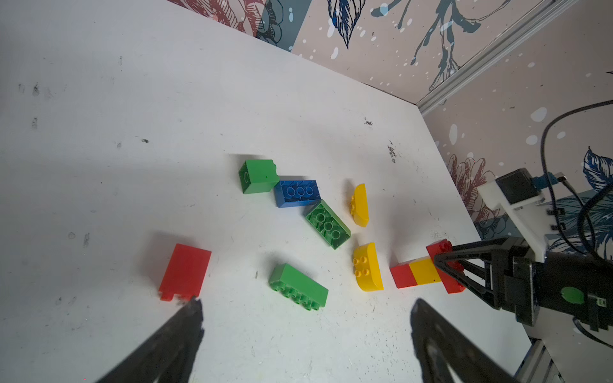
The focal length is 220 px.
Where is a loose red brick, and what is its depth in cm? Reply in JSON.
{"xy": [184, 272], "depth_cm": 18.9}
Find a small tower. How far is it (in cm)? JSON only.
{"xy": [420, 273], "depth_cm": 33.5}
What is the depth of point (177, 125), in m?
0.273
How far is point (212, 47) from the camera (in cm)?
36.0
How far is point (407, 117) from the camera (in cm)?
68.9
